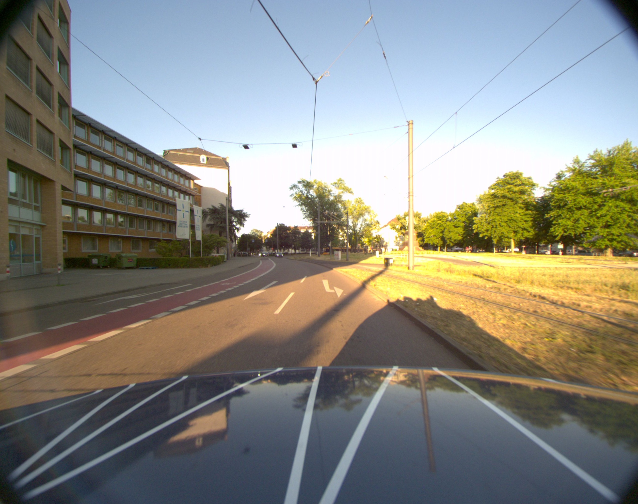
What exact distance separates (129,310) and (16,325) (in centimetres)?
239

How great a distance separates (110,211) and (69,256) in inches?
269

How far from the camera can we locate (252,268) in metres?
23.6

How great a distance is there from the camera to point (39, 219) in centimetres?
1587

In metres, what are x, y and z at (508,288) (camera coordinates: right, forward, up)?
(7.92, 9.43, -1.42)

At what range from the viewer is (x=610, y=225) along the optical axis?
31.8 metres

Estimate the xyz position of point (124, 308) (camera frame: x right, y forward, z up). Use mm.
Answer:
(-6567, 7515, -1815)

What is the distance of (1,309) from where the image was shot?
710cm

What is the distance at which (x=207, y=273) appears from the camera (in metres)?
19.4

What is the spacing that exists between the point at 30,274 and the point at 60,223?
4.14 m

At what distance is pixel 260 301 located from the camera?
7.93 meters

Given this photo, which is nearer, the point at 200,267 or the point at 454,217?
the point at 200,267

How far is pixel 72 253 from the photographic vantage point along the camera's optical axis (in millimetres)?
23498

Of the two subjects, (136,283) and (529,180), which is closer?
(136,283)

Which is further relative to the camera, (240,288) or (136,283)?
(136,283)

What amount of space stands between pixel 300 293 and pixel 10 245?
16860 mm

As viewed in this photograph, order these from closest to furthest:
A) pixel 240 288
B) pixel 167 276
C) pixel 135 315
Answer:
1. pixel 135 315
2. pixel 240 288
3. pixel 167 276

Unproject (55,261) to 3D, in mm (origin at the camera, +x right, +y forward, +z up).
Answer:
(-19501, 16472, -542)

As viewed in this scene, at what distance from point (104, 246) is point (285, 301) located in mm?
31307

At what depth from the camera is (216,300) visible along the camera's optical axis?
8299 millimetres

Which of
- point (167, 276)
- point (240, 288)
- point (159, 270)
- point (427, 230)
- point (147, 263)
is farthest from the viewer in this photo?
point (427, 230)

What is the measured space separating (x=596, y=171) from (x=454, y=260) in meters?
27.1

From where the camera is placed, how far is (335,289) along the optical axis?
9981 millimetres
